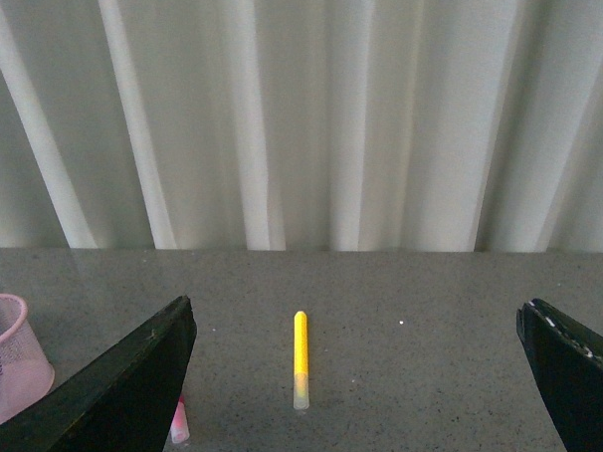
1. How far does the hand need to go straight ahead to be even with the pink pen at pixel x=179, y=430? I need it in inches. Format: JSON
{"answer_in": 6}
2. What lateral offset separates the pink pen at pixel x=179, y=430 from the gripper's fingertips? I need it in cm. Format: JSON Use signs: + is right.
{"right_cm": -14}
